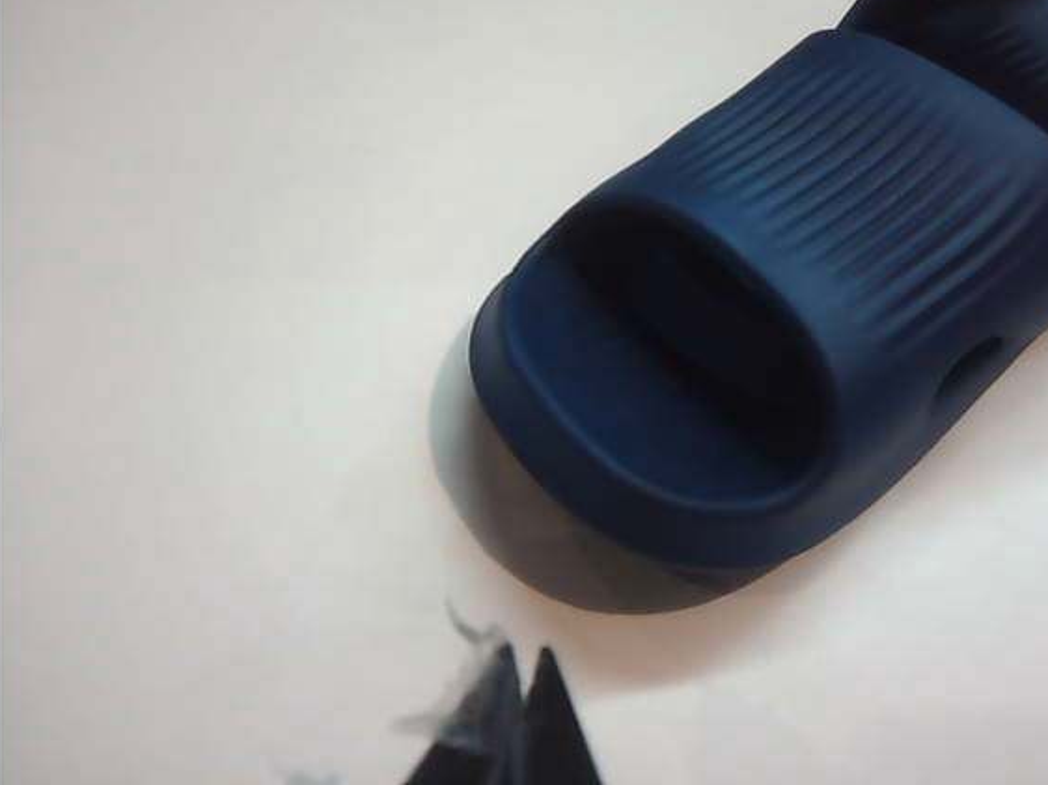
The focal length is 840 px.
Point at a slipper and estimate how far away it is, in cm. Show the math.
Pixel: (746, 332)
Opposite edges: (755, 78), (990, 379)
Size in pixels = √((990 - 755)² + (379 - 78)²) = 382 px
Actual size ≈ 10.0 cm
Depth = focal length × actual size / size in pixels = 840 × 10.0 / 382 = 22.0 cm
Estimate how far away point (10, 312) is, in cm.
21.0
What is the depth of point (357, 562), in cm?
18.4
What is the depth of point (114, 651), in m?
0.162
